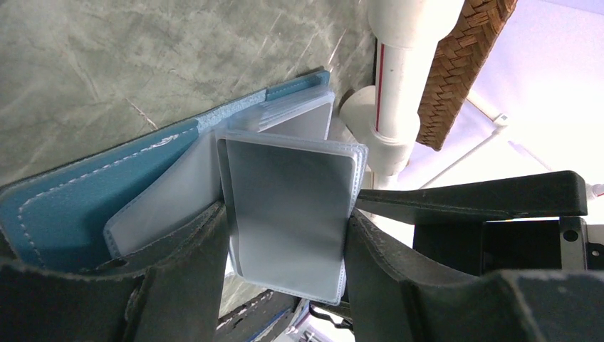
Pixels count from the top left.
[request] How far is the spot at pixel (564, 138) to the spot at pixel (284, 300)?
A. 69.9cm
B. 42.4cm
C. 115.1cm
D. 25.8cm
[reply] A. 69.9cm
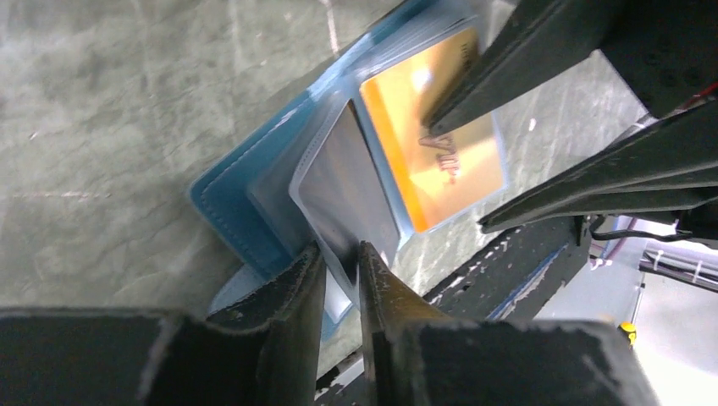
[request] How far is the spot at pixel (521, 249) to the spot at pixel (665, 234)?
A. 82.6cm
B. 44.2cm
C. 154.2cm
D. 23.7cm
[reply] D. 23.7cm
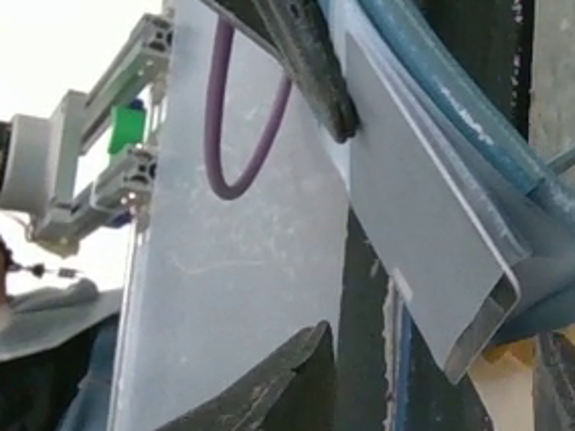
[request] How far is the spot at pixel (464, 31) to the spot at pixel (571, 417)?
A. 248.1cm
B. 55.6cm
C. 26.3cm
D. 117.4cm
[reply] C. 26.3cm
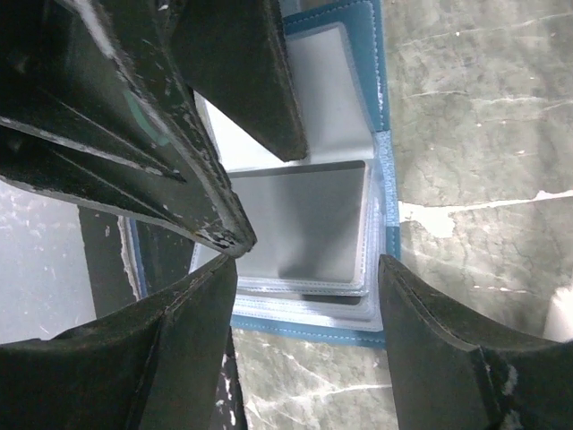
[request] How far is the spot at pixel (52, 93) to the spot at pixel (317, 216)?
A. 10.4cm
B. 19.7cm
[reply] A. 10.4cm
